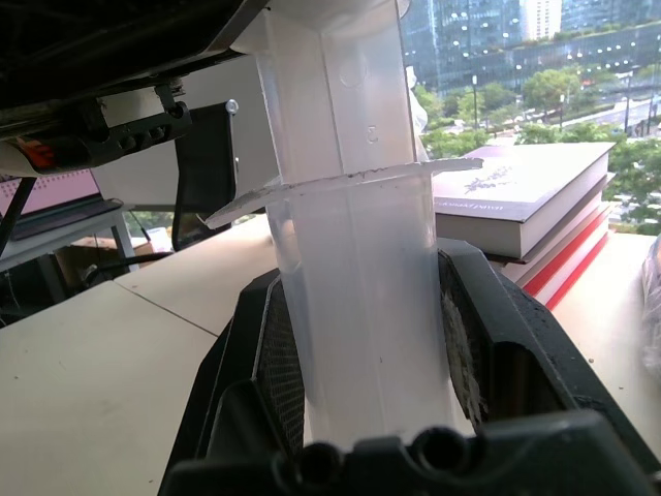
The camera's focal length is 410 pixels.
Operator: Estimate depth: point (412, 327). Answer in cm. Roughly is fine. Spell it out.
Robot: nine centimetres
Operator: Point (502, 184) to point (373, 123), how far, in cm? Roughly is fine. Spell it out.
Robot: thirty-one centimetres
Operator: Is point (307, 329) nearer to the camera than point (248, 390), or the other way round?
Robot: point (248, 390)
